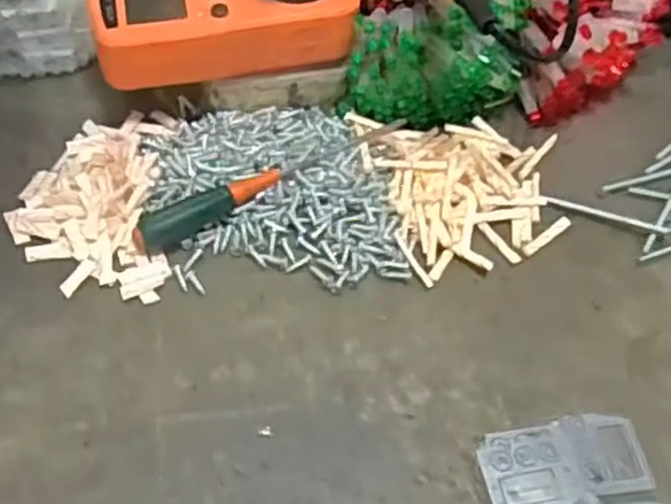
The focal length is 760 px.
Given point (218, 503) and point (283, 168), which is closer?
point (218, 503)

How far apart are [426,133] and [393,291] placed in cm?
9.4

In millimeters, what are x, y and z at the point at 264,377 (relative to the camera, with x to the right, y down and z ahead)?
(-32, 55, 334)

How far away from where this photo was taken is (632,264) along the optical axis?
384mm

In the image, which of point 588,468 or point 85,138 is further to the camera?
point 85,138

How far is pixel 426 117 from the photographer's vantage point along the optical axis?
410mm

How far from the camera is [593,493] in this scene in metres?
0.320

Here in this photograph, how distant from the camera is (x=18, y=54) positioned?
0.401 meters

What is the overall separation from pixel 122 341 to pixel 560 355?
196 mm

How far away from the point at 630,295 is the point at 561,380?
5.9 centimetres

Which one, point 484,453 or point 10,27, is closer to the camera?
point 484,453

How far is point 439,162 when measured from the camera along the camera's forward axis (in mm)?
390

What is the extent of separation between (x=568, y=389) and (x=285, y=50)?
0.667 ft

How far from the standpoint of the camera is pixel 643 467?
33.2 cm

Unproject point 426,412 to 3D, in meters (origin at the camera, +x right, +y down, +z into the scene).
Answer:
(0.039, 0.069, 0.333)

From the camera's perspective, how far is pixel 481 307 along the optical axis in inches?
14.36

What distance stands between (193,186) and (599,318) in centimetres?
20.1

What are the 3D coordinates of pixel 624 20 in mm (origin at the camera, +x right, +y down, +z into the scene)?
(150, -121, 425)

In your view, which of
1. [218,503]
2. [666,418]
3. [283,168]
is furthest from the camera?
[283,168]

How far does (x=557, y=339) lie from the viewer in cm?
36.0

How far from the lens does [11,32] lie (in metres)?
0.394

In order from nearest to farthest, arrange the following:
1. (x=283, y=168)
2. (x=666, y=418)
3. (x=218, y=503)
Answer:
(x=218, y=503) → (x=666, y=418) → (x=283, y=168)

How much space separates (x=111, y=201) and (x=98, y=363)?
0.261 feet
